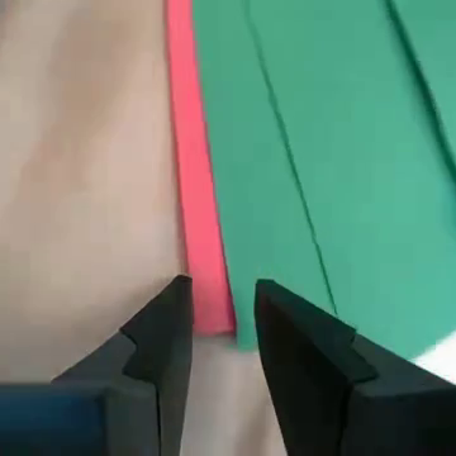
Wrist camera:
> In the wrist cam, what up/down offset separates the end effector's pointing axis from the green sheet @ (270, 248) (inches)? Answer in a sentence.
In the wrist camera image, the vertical offset of the green sheet @ (270, 248) from the gripper's pointing line is 0.3 inches up.
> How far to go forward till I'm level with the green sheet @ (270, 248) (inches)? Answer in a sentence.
Depth-wise, along the approach, the green sheet @ (270, 248) lies in front of the fingers by 0.7 inches.
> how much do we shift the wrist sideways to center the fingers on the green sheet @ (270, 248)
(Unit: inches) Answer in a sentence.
The arm's lateral step to align the jaws with the green sheet @ (270, 248) is 0.5 inches right.
